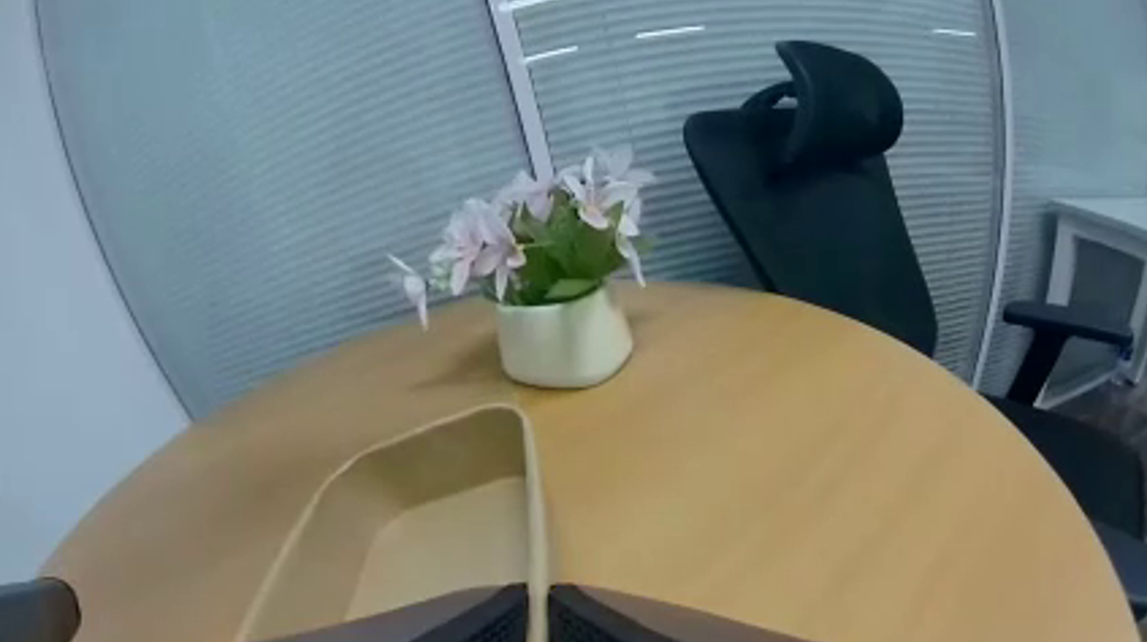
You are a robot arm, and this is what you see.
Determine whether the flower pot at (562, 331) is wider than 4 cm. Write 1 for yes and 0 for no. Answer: 1
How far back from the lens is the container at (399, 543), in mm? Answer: Maybe 173 mm.
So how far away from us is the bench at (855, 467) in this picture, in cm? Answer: It's about 19.8 cm away.
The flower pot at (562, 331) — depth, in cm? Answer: I'd estimate 33.0 cm.
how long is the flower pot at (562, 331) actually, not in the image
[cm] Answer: I'd say 11.8 cm.
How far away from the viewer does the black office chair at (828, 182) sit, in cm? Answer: 50.2 cm or so.
